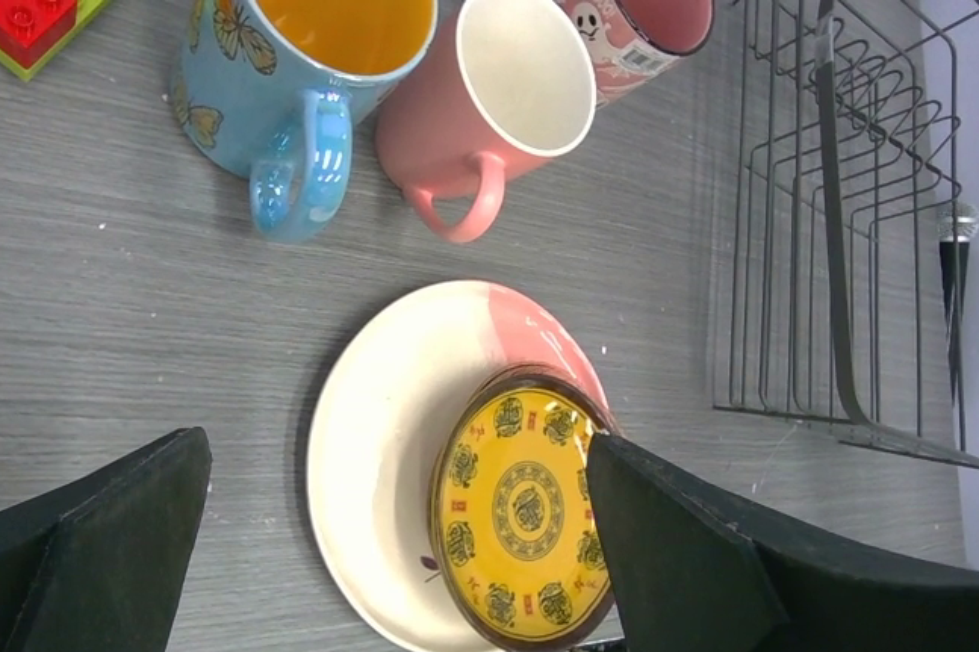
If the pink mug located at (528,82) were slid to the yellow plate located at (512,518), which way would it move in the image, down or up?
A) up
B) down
B
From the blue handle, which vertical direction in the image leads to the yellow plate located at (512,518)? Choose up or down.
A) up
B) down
B
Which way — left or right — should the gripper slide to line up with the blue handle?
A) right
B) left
B
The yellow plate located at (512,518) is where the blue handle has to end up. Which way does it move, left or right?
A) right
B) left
A
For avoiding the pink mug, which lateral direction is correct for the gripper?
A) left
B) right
A
